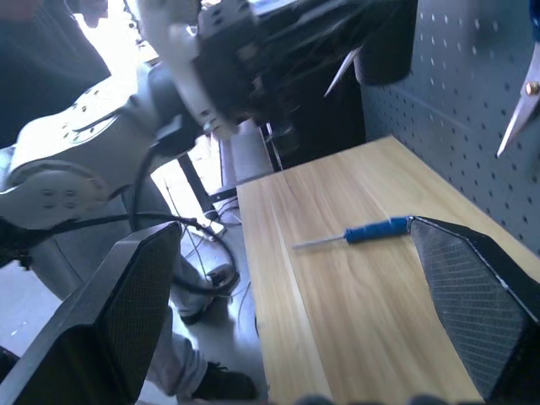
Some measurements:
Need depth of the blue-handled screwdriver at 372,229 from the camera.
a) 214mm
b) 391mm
b) 391mm
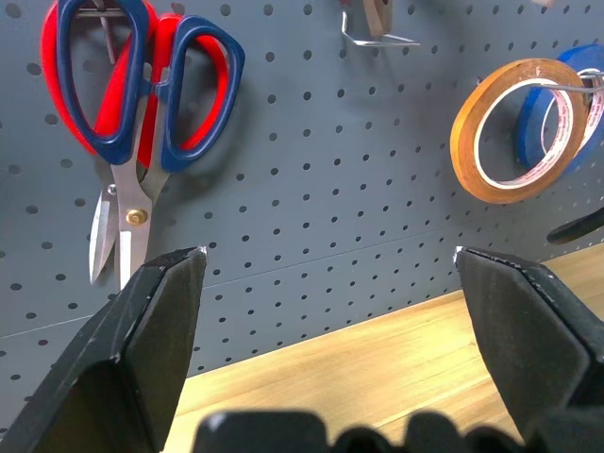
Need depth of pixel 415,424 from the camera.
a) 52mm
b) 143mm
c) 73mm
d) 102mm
a) 52mm
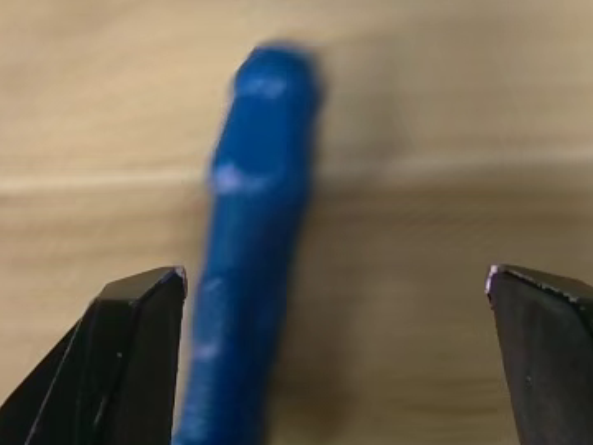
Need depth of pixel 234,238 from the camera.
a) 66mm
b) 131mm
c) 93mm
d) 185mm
b) 131mm
